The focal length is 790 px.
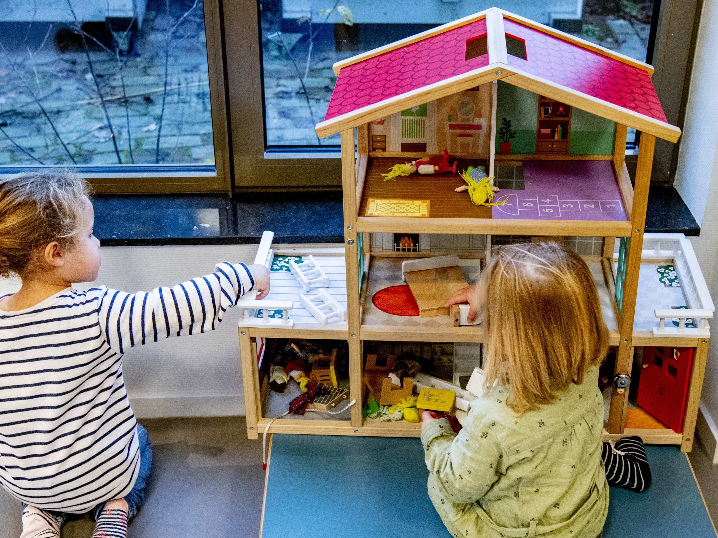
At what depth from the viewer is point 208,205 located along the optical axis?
1.95 m

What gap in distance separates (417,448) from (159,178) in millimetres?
962

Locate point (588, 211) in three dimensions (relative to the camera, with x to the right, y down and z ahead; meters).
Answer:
(0.38, -0.10, 1.33)

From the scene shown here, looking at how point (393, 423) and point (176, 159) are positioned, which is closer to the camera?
point (393, 423)

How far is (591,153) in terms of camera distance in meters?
1.56

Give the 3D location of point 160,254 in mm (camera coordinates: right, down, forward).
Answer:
(-460, -33, 1814)

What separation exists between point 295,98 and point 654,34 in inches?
33.4

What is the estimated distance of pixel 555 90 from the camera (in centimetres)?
116

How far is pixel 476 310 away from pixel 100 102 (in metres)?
1.12

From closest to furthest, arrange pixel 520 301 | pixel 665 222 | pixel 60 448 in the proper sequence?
pixel 520 301, pixel 60 448, pixel 665 222

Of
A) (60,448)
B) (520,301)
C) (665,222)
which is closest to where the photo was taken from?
(520,301)

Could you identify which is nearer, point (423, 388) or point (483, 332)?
point (483, 332)

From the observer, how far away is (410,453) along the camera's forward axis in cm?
152

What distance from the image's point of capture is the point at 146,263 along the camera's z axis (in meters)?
1.82

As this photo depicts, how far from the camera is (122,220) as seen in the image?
6.14ft

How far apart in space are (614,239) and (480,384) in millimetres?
471

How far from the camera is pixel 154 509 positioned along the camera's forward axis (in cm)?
169

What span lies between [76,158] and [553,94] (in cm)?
134

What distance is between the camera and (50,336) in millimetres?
1410

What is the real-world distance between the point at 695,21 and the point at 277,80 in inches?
37.7

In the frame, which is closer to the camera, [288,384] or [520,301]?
[520,301]

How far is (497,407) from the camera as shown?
119 centimetres

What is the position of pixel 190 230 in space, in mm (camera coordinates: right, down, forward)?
(-390, -89, 1816)
